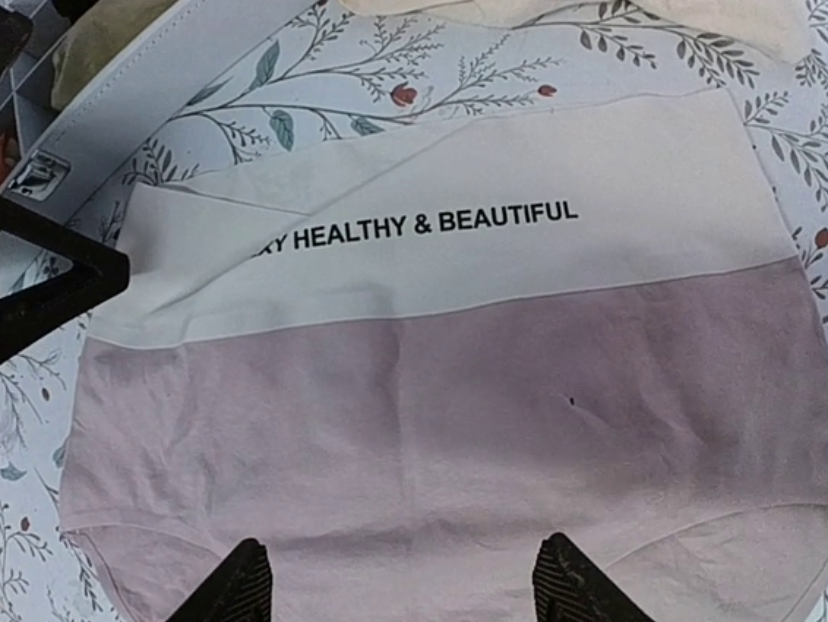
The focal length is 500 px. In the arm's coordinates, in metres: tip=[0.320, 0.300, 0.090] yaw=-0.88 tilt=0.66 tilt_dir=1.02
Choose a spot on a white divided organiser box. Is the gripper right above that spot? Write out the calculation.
White divided organiser box: at (75, 148)
Going straight down, the gripper lands at: (456, 492)
Error right in the image: about -0.169 m
Error up in the image: about 0.150 m
Image right, in the arm's axes = (cos(yaw), sin(yaw)) = (cos(-0.88), sin(-0.88)) = (0.637, -0.771)
Image up, in the arm's axes = (-sin(yaw), cos(yaw)) = (0.771, 0.637)
Move = error right * image right + error up * image up = -0.169 * (0.637, -0.771) + 0.150 * (0.771, 0.637) = (0.008, 0.226) m
New position = tip + move = (0.320, 0.300) + (0.008, 0.226) = (0.328, 0.526) m
Distance to move = sqrt(0.008^2 + 0.226^2) = 0.226 m
Lined up (within 0.02 m)? 0.226 >= 0.02, so no
